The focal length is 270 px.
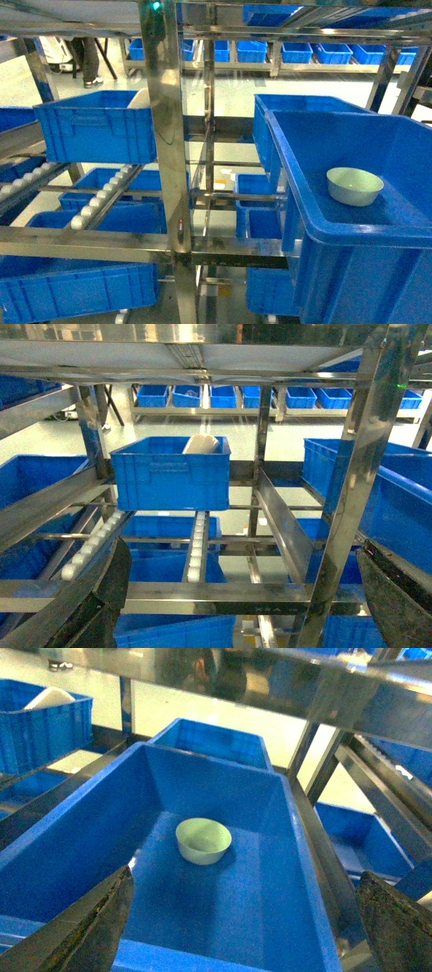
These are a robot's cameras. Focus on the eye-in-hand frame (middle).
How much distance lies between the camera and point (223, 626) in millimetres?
714

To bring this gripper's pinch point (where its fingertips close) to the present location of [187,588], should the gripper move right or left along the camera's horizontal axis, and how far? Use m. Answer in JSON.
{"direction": "left", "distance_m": 0.069}

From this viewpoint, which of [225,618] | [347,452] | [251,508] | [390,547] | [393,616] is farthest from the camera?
[251,508]

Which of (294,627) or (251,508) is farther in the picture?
(251,508)

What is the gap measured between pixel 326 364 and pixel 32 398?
768 millimetres

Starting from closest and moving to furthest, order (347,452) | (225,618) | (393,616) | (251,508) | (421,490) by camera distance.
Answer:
1. (393,616)
2. (347,452)
3. (421,490)
4. (225,618)
5. (251,508)

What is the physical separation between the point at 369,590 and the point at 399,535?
0.531 meters

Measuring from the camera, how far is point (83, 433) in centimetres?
102.7

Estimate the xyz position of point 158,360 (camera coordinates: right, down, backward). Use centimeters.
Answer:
(-9.9, -20.7, -42.4)

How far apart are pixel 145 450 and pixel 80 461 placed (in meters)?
0.364

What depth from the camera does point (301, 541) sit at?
1.838ft

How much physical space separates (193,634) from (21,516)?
533 millimetres

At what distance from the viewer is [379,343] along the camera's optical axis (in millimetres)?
263

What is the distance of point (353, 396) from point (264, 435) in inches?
28.43

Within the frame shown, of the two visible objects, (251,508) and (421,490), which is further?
(251,508)

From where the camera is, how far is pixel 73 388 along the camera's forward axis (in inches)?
35.93

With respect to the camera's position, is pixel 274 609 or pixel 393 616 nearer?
pixel 393 616

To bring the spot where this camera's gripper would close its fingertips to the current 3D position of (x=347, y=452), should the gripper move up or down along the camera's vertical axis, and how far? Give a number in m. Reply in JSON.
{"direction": "up", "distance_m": 0.072}

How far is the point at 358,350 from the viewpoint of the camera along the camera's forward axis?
0.298 m

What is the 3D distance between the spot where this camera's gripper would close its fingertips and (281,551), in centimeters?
57.7

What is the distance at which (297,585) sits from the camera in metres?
0.476

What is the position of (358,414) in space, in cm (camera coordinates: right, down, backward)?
(15.3, -8.8, -30.5)

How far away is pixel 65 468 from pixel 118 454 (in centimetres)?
61.7

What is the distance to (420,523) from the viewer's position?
0.467 metres

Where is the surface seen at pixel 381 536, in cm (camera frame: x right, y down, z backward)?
(34.5, 9.5, -59.3)

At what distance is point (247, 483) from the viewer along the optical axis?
114.0cm

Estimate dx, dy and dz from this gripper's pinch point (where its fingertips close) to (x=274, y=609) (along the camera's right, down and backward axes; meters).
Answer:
(0.079, 0.171, -0.357)
